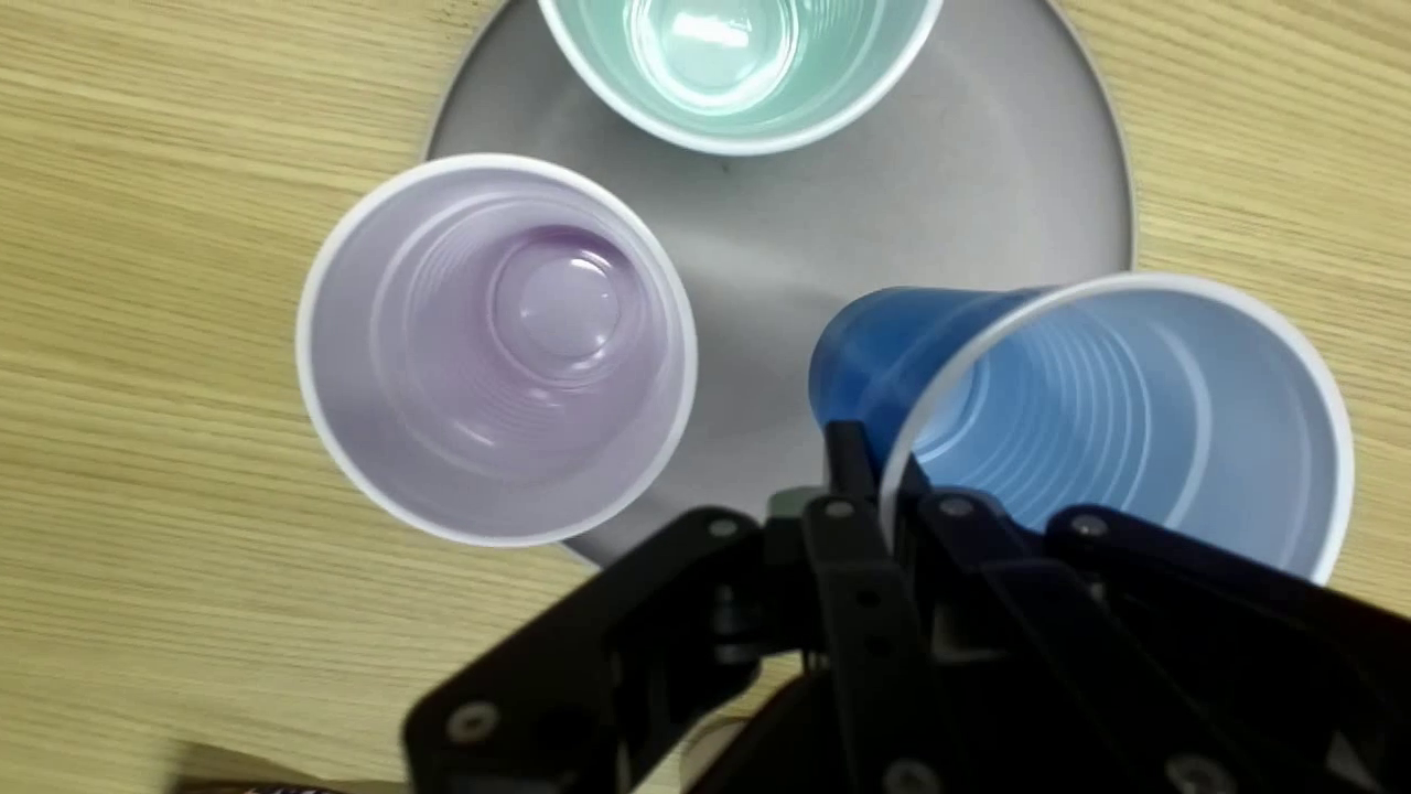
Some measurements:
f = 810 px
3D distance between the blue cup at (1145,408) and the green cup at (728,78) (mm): 183
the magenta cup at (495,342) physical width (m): 0.093
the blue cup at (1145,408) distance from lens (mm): 189
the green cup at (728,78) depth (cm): 29.2
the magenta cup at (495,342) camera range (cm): 30.1
